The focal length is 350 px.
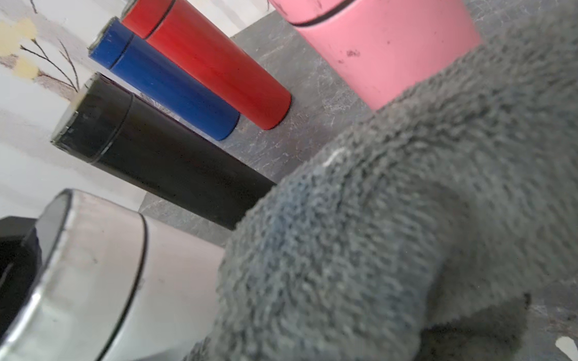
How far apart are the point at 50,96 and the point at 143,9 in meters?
0.448

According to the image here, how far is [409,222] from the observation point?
2.14 inches

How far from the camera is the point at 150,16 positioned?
0.349 metres

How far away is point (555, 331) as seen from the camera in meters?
0.197

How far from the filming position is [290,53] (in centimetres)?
55.0

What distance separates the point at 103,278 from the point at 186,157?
187mm

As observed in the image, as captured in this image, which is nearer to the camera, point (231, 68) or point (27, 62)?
point (231, 68)

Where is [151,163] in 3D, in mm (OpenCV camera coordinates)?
(-112, -14, 286)

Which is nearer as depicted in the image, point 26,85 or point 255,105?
point 255,105

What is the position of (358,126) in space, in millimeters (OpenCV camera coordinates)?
(13, -9, 62)

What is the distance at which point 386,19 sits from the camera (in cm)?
12.2

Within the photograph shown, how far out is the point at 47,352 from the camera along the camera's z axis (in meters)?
0.114

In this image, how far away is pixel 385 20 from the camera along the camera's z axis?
12.2cm

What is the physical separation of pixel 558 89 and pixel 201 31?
15.08 inches

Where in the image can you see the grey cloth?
(436, 219)

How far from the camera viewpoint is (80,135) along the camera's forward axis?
0.256 meters

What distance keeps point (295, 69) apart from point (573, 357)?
43.2cm

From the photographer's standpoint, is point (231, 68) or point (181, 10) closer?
point (181, 10)
